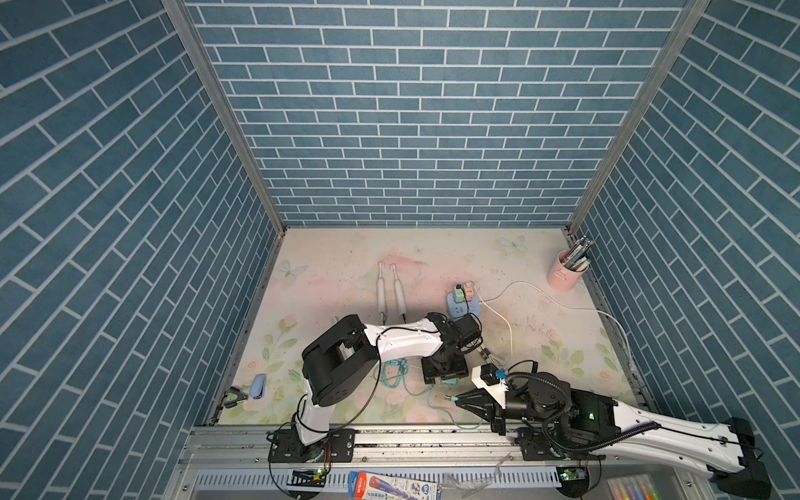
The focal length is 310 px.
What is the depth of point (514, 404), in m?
0.608
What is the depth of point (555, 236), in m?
1.232
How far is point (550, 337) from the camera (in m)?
0.944
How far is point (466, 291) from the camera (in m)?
0.956
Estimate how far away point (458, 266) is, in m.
1.116
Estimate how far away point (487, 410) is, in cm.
62.2
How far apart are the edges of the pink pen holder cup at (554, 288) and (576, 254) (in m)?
0.132
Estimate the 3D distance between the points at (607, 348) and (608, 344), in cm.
2.1
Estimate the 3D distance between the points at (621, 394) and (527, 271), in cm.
45.2
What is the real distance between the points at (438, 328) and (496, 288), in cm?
47.9
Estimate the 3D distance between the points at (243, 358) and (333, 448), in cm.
37.9
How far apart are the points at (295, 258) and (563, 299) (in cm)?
95.9
